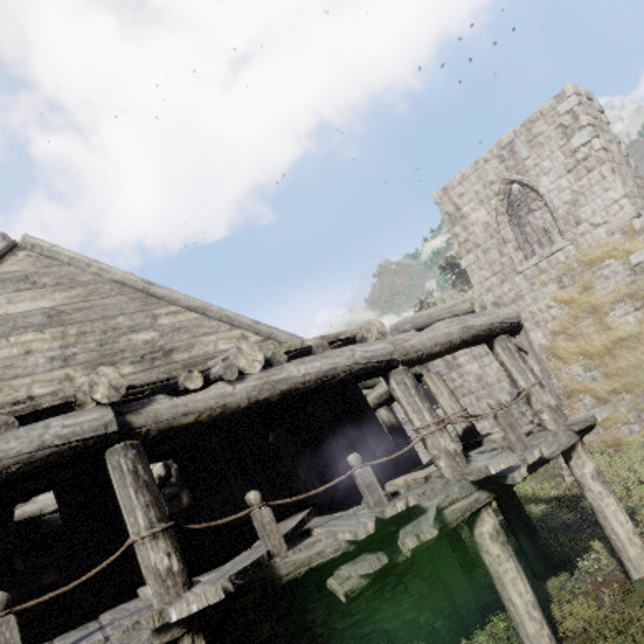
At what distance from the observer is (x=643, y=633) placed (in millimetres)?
6178

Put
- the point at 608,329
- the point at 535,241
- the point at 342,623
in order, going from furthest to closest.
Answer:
the point at 535,241 → the point at 608,329 → the point at 342,623

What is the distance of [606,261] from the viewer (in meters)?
16.9

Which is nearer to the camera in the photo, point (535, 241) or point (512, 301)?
point (512, 301)

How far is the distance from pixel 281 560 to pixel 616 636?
14.6 ft

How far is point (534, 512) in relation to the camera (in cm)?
1523

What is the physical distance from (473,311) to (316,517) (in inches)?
180

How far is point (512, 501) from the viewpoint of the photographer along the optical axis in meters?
10.3

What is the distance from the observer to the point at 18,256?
29.3 feet

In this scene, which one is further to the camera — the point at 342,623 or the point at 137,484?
the point at 342,623

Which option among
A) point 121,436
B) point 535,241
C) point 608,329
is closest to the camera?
point 121,436

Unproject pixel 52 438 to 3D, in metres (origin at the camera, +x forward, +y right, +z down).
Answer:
(5.56, -2.84, 1.25)

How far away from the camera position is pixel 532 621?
670 cm

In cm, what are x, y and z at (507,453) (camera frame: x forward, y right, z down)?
(845, 307, 219)

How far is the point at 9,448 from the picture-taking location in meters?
5.40

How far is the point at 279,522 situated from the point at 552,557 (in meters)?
6.46

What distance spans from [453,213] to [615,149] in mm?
5749

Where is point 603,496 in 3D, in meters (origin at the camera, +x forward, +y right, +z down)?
(8.19, 4.57, 2.84)

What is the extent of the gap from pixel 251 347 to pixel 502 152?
15.5 meters

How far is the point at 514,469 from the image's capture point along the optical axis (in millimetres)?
7073

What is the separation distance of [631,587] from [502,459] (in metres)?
3.31

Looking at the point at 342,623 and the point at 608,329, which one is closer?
the point at 342,623

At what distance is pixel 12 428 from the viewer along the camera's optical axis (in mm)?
5700
